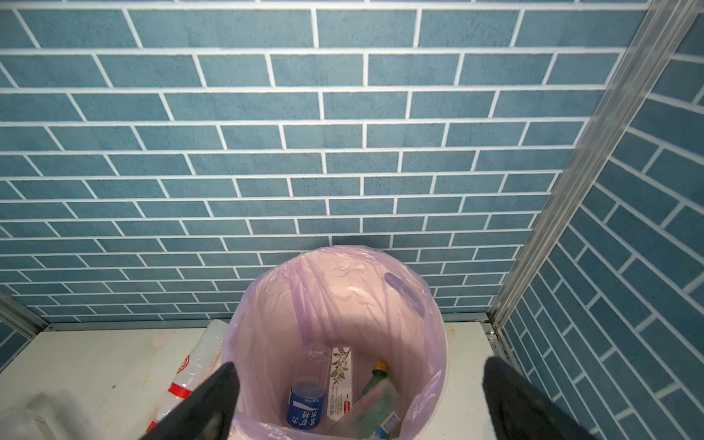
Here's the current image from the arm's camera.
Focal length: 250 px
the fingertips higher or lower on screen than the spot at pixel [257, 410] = Higher.
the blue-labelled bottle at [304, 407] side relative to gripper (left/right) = Left.
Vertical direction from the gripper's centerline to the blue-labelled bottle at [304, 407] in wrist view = Down.
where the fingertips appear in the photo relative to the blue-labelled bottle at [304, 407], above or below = Above.
